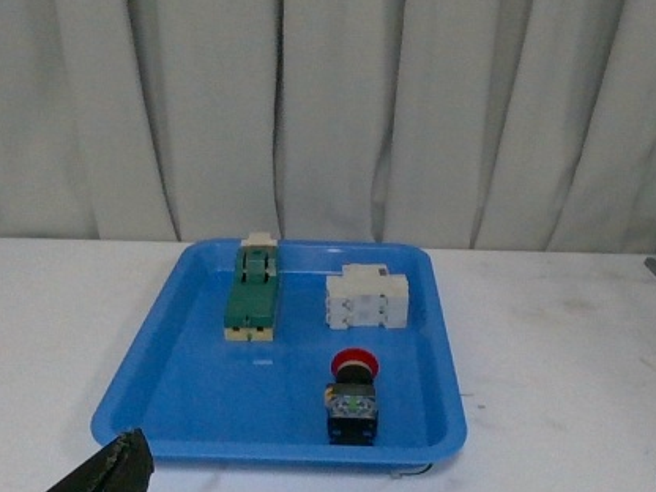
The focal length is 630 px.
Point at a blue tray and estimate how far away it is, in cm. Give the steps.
Position in the image: (186, 376)
Opposite edges: (133, 345), (453, 360)
Size in the image = sqrt((453 - 133)^2 + (360 - 345)^2) = 320 px
True size: about 25.7 cm
Distance = focal length * true size / size in the image = 630 * 25.7 / 320 = 50.6 cm
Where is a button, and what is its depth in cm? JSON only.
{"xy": [352, 393], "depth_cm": 46.0}
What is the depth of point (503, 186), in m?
0.685
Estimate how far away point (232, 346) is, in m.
0.563
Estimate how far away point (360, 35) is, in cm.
59.1
